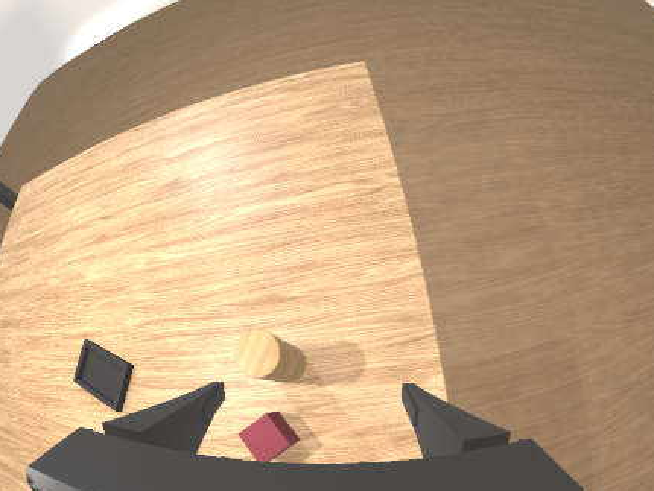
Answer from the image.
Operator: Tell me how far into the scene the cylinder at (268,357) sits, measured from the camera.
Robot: About 0.258 meters
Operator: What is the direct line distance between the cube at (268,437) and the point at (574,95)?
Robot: About 2.151 meters
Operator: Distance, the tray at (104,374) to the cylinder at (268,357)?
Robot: About 0.298 meters
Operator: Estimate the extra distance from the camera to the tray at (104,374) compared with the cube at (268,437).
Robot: About 0.093 meters
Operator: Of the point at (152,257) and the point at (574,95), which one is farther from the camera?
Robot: The point at (574,95)
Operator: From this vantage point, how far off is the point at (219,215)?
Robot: About 0.441 meters
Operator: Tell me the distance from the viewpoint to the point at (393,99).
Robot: About 1.571 meters
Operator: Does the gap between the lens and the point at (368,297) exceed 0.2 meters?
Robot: Yes
